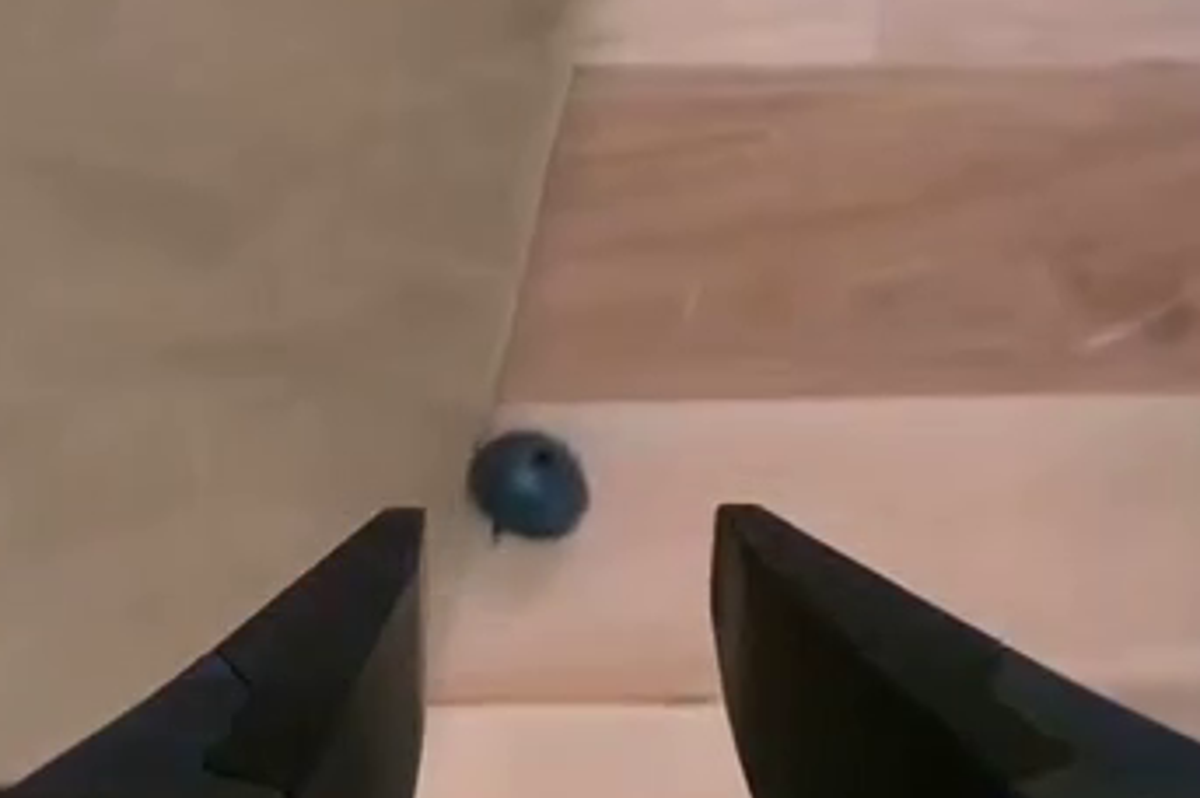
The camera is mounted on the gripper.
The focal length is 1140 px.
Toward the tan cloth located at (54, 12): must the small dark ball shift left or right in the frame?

left

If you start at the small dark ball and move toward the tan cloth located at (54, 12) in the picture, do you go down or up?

up

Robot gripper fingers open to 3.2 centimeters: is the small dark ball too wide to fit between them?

no

